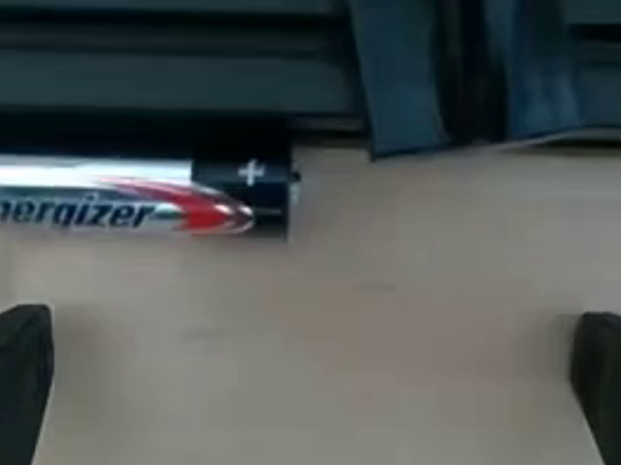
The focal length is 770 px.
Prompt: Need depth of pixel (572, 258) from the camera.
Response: approximately 115 mm

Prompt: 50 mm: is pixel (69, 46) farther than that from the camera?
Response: yes

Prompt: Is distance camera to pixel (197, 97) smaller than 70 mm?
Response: no

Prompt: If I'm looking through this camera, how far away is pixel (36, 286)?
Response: approximately 112 mm

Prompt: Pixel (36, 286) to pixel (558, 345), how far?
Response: approximately 77 mm

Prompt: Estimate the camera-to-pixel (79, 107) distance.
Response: approximately 98 mm

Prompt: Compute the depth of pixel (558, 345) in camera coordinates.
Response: approximately 114 mm

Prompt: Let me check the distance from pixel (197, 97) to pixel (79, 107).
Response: approximately 16 mm

